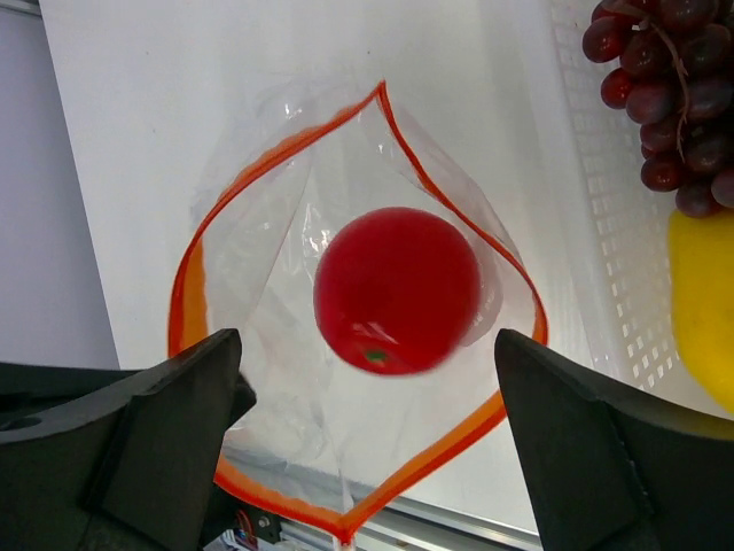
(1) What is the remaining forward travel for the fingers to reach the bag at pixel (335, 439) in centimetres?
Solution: about 10.0 centimetres
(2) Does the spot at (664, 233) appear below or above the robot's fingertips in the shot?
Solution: above
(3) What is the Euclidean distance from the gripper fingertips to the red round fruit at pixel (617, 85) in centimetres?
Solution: about 18.2 centimetres
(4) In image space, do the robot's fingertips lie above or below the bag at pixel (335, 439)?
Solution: above
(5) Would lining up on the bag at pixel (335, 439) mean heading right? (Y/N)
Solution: N
